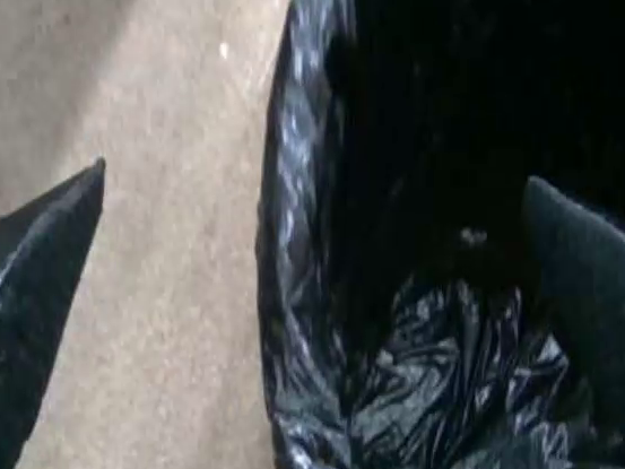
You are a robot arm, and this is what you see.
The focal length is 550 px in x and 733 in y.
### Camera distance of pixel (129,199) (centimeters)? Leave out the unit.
41.0

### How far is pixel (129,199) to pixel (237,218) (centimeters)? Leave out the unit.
8.4

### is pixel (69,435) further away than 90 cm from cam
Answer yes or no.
no

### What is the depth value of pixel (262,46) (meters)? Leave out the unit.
0.455

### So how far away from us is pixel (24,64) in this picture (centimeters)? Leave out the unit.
44.4

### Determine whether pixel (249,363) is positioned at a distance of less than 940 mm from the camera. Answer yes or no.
yes

